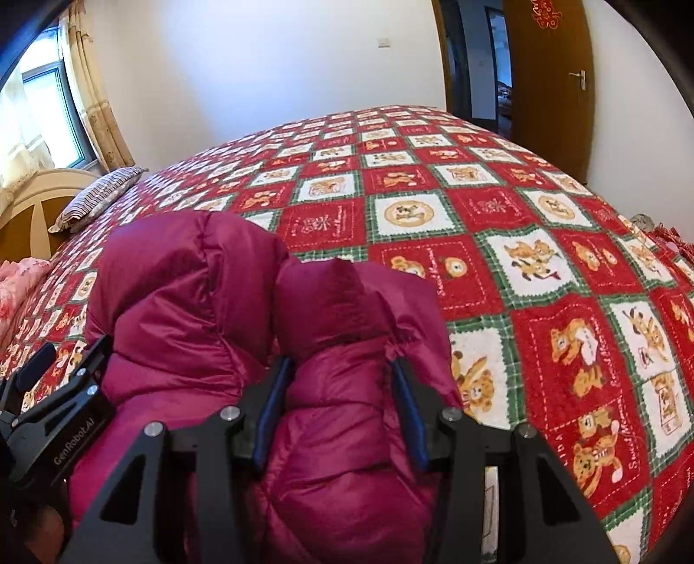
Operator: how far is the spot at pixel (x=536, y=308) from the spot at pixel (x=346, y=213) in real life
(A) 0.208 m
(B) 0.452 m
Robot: A
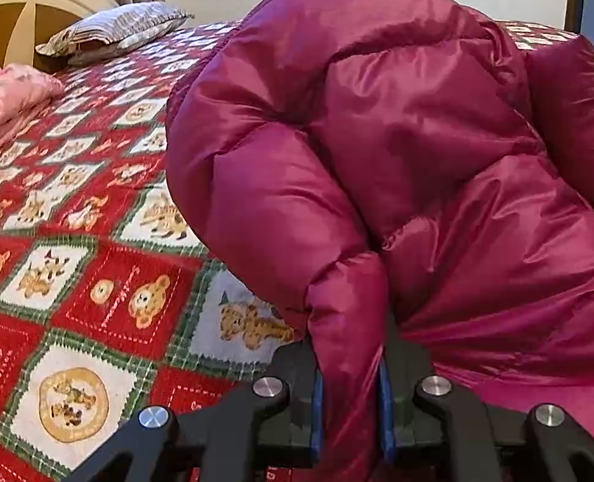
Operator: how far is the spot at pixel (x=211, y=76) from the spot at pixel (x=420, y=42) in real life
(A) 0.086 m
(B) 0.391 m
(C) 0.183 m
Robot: A
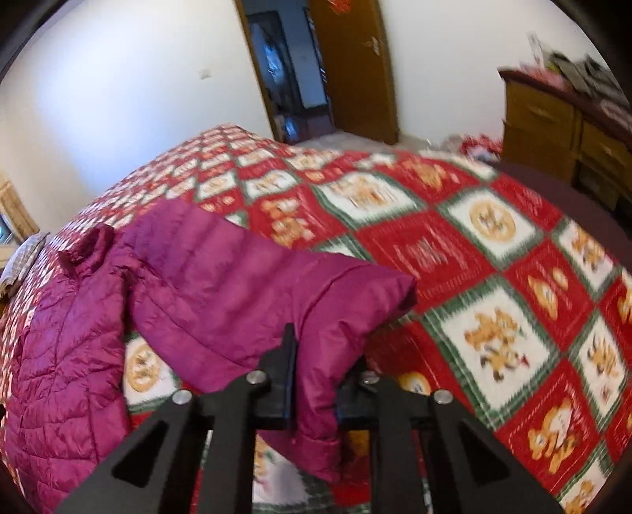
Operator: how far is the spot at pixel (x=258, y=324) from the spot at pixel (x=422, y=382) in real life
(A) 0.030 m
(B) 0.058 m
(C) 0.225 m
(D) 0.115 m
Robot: D
